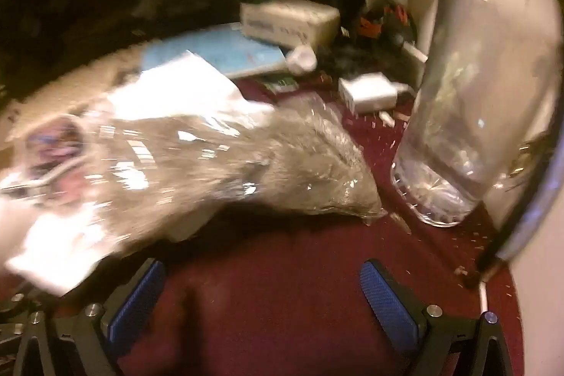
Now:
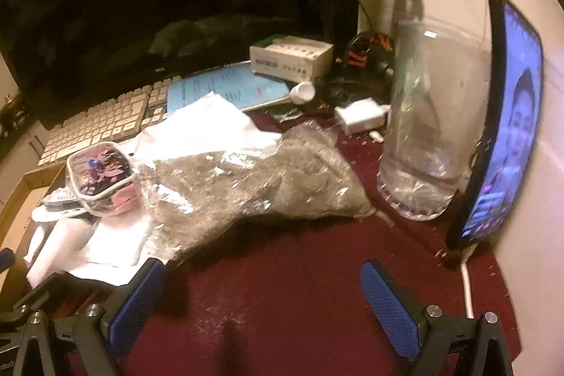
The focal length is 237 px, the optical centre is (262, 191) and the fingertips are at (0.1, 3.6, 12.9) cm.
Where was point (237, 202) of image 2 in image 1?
[209, 181]
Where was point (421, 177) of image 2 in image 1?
[446, 174]
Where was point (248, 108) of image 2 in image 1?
[235, 75]
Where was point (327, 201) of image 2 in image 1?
[332, 193]
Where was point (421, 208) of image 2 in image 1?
[442, 213]
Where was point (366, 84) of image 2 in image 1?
[377, 57]
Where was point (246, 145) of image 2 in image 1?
[229, 110]
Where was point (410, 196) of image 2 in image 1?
[430, 196]
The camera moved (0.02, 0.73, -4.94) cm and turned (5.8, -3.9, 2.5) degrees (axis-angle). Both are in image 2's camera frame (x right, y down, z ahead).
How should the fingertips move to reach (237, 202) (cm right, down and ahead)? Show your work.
Same point in image 1: (209, 181)
Lens distortion: small
Without the rotation = (209, 181) rotated by (-5.8, 3.9, -2.5) degrees = (226, 207)
Disparity in x = 226 - 237 = -11 px
Pixels from centre = 226 - 262 = -36 px
Depth = (focal length × move right - pixels from centre × move ahead) / disparity = (237 × 0.02 - (-36) × (-4.94)) / (-11) = (4.74 - 177.84) / (-11) = -173.1 / (-11) = 15.7 cm
Right of the camera = (x - centre x) × depth / focal length = (237 - 262) × 15.7 / 237 = -1.7 cm
Down from the camera = (y - centre y) × depth / focal length = (202 - 191) × 15.7 / 237 = 0.7 cm
Offset = (right, down, depth) - fingertips = (-1.7, 0.7, 15.7) - (0.1, 3.6, 12.9) = (-1.8, -2.9, 2.8) cm
Between the fingers? no
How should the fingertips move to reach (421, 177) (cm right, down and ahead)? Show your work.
Same point in image 1: (446, 174)
Lens distortion: too large to triangulate
Depth ≈ 16.0 cm
Right of the camera ≈ 12.9 cm
Down from the camera ≈ -1.1 cm
Offset = (right, down, depth) - fingertips = (12.9, -1.1, 16.0) - (0.1, 3.6, 12.9) = (12.8, -4.7, 3.1) cm
Between the fingers? no
